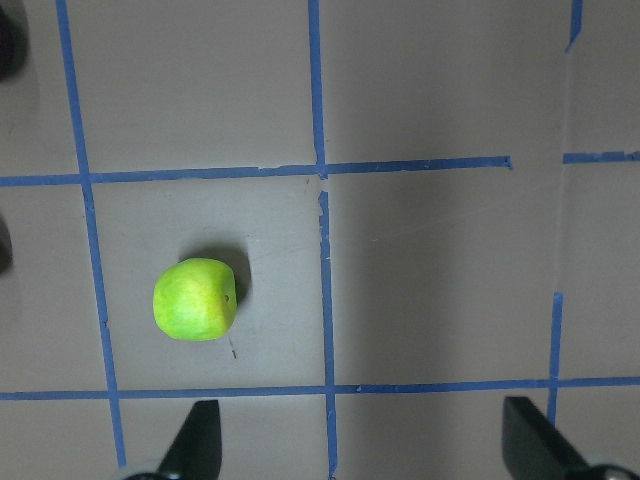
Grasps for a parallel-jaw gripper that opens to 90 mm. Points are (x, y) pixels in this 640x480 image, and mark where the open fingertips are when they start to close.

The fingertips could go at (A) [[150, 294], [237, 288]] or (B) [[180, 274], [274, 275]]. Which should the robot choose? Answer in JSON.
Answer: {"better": "A", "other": "finger_hits_object"}

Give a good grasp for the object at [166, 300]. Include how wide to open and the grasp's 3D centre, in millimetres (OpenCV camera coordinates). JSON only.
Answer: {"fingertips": [[148, 299], [241, 296]], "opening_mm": 89, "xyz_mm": [-121, 53, 441]}

